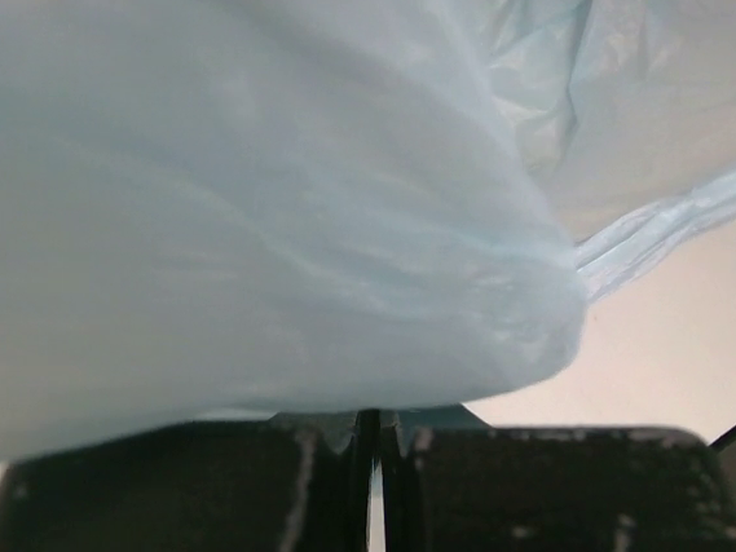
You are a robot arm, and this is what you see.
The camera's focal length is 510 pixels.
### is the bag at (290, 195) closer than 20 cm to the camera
no

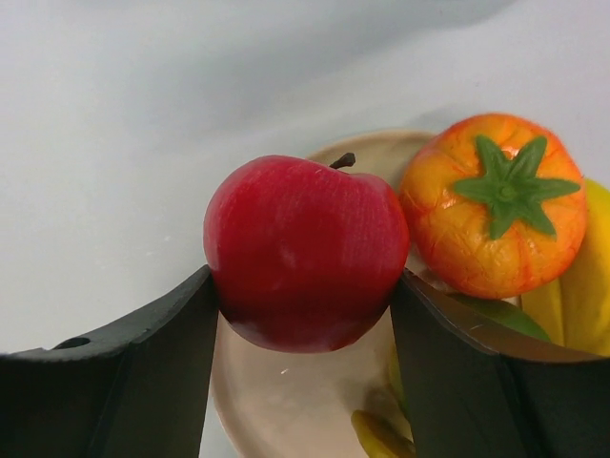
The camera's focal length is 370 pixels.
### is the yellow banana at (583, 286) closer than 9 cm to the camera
no

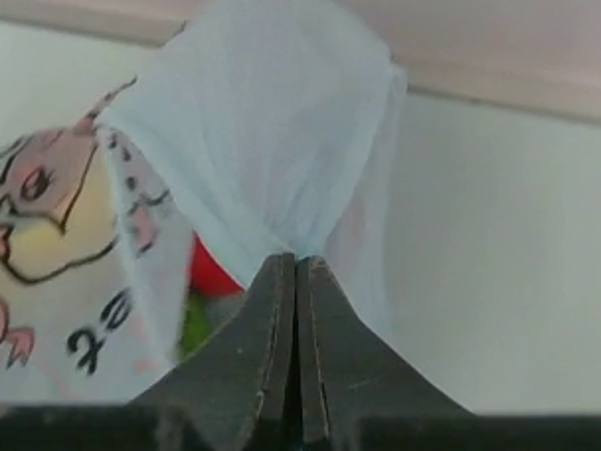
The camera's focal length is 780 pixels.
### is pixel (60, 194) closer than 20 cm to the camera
no

